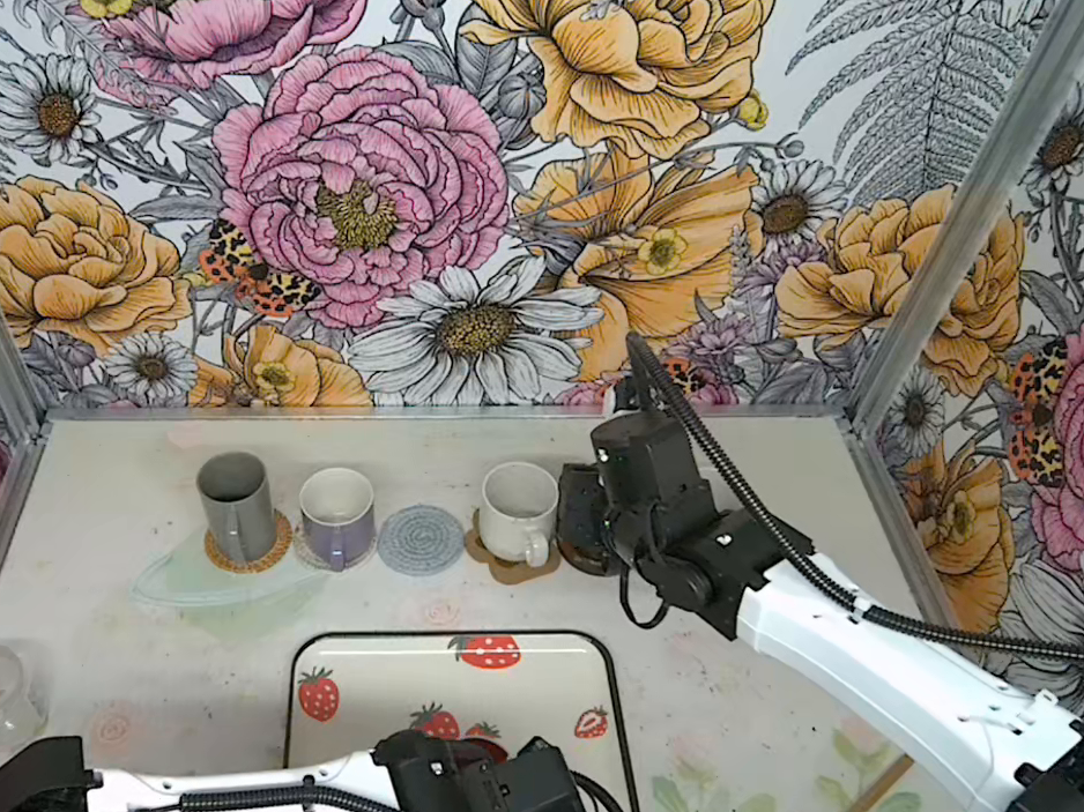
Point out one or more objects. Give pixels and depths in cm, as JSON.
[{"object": "grey woven round coaster", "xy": [421, 538], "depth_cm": 110.2}]
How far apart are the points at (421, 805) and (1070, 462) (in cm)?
79.6
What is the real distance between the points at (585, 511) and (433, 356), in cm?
52.9
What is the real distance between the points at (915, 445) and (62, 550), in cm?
112.8
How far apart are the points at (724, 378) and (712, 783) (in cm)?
60.3
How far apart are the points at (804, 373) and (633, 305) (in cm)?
29.5
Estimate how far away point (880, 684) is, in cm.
50.2
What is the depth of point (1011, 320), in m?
0.99
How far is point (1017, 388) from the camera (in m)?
0.98
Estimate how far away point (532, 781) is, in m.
0.59
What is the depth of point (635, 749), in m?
0.92
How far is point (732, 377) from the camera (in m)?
1.26
